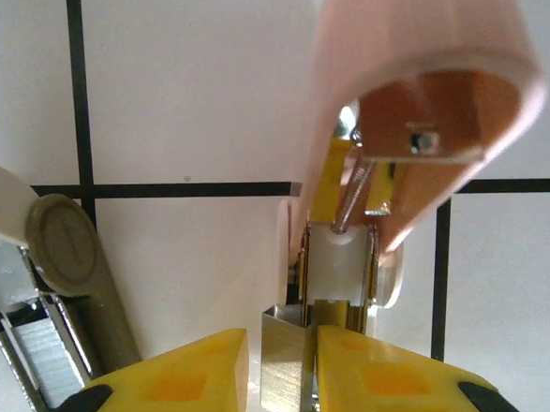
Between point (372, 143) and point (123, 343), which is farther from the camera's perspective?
point (123, 343)

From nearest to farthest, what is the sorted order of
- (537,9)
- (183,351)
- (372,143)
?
1. (372,143)
2. (183,351)
3. (537,9)

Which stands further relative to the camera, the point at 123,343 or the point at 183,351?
the point at 123,343

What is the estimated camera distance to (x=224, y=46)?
0.099 m

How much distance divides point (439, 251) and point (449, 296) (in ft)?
0.045

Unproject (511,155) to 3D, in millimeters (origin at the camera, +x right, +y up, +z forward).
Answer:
(65, 14, 102)

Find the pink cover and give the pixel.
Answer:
[414,95]

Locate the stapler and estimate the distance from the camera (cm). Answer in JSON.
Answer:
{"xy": [334, 263], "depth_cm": 8.3}

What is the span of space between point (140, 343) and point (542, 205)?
0.122 meters

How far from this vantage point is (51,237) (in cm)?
8.4

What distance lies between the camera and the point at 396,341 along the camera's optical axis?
108 millimetres

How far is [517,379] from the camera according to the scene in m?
0.109

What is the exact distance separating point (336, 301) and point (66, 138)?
3.33 inches

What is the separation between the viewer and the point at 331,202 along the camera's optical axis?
0.078 m

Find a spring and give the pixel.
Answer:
(352, 192)

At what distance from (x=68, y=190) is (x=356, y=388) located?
0.295ft

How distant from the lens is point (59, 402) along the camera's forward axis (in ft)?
0.304

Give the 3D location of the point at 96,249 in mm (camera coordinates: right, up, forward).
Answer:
(-49, -12, 100)

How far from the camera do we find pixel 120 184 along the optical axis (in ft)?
0.338

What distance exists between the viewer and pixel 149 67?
0.326 ft
